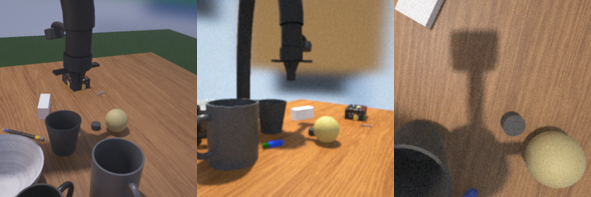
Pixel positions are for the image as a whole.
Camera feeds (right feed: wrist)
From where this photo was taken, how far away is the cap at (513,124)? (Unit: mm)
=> 220 millimeters
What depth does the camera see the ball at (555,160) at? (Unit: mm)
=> 195 millimeters
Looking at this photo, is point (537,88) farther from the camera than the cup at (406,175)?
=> Yep
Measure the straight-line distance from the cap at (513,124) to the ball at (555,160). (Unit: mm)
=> 52 millimeters
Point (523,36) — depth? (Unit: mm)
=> 212 millimeters
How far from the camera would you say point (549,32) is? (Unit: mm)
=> 216 millimeters
